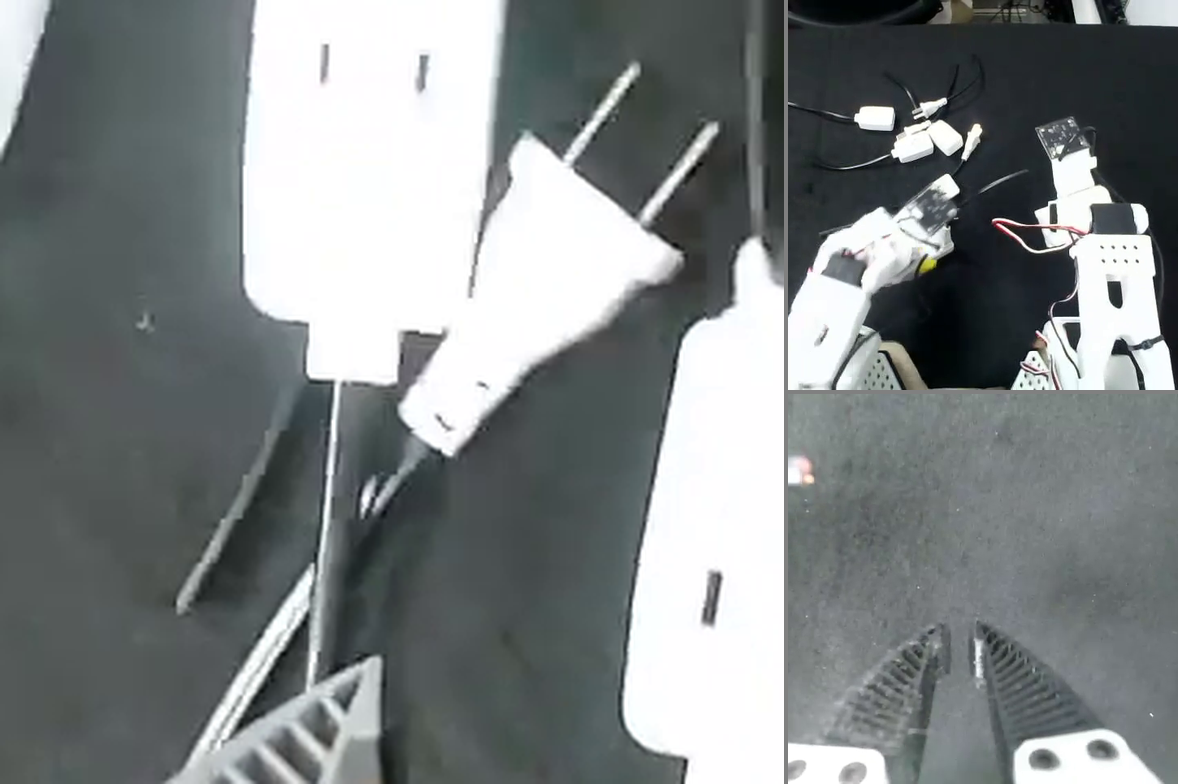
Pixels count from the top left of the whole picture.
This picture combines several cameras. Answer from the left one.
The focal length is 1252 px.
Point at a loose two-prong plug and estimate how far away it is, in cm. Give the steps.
Location: (556, 272)
Endpoints: (485, 234), (629, 297)
Span in the image = sqrt((629 - 485)**2 + (297 - 234)**2) = 157 px
Real span ~ 2.0 cm
Distance from the camera = focal length * real span / span in the image = 1252 * 2.0 / 157 = 15.9 cm
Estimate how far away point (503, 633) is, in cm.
16.8
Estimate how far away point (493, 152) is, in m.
0.17
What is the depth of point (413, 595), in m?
0.17
